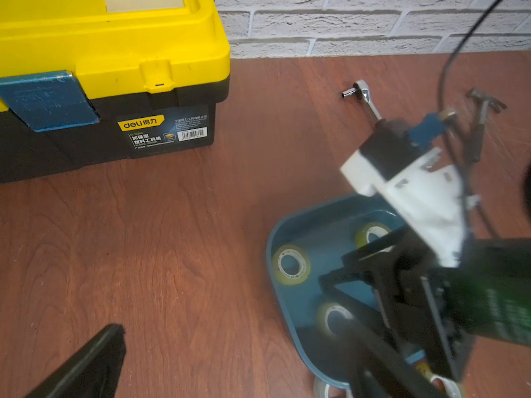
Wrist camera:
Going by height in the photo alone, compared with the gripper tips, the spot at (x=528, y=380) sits lower.
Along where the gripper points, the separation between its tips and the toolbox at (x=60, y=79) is 6.4 in.
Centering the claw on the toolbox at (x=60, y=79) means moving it 6.0 in left and 3.3 in up.
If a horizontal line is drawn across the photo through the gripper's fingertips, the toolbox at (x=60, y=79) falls above it.
